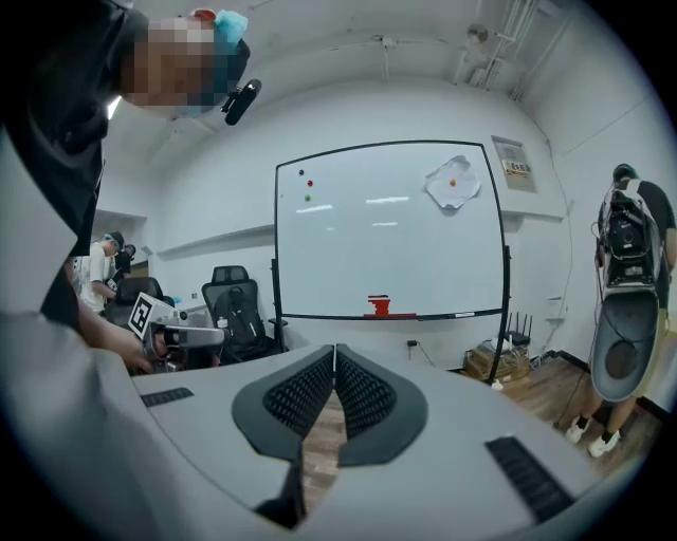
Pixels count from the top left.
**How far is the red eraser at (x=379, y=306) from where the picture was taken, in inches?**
29.5 in

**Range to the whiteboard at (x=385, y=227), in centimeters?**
72.4 cm

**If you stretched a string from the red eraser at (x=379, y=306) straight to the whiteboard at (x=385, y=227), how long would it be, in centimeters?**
37.9 cm

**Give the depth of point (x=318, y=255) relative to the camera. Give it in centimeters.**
80.3 cm

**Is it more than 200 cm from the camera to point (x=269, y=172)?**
Nope

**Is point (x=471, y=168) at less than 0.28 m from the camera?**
Nope

